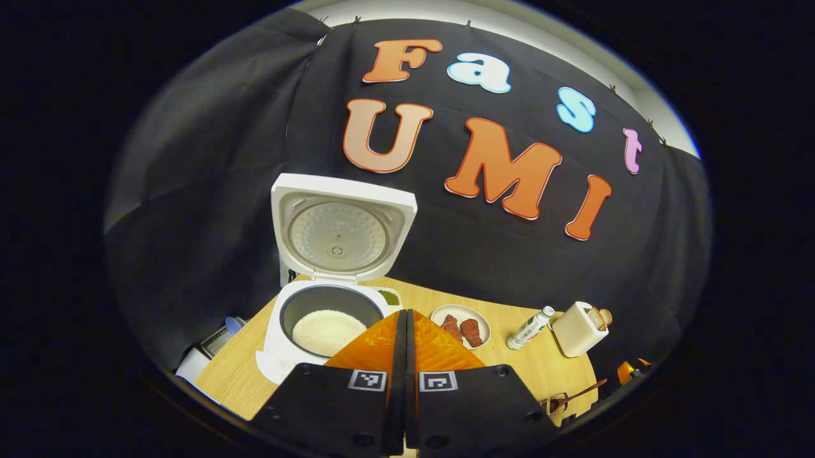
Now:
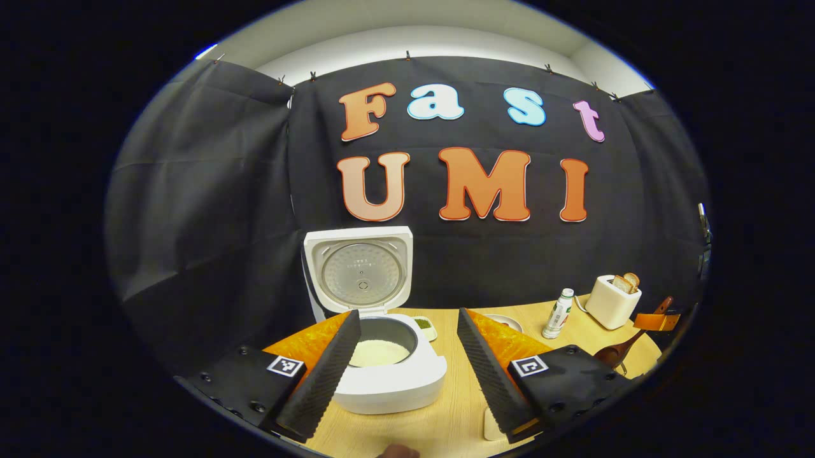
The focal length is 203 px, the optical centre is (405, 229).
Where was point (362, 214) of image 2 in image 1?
[359, 159]
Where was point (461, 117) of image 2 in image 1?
[504, 94]
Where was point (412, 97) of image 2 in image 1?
[458, 59]
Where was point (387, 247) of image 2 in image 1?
[380, 216]
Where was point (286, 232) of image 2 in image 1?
[270, 163]
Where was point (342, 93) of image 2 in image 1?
[381, 39]
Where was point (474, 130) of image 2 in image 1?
[513, 111]
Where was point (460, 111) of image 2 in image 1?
[506, 87]
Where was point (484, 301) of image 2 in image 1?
[460, 288]
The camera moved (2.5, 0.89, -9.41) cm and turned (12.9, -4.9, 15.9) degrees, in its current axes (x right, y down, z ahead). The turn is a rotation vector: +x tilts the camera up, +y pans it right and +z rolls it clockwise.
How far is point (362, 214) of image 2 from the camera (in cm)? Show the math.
Match in image 1: (359, 159)
Lens distortion: too large to triangulate
Depth by eye: about 86.2 cm
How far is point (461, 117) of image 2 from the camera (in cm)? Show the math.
Match in image 1: (504, 94)
Lens distortion: too large to triangulate
Depth by eye: about 67.6 cm
